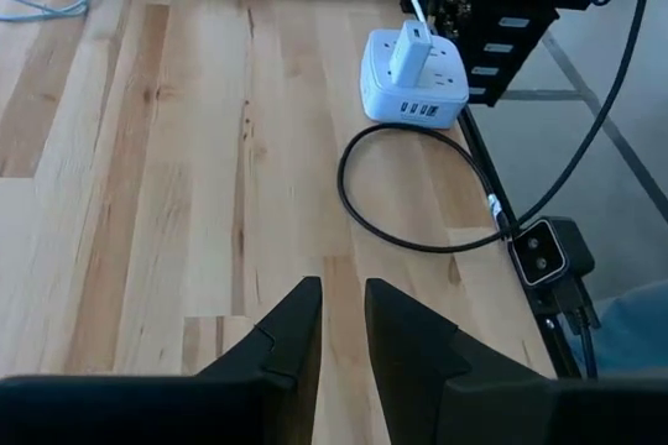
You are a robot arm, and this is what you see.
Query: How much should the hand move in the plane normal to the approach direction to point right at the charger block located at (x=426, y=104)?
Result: 4.2 inches right / 1.3 inches up
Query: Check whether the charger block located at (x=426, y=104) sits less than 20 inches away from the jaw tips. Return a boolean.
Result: True
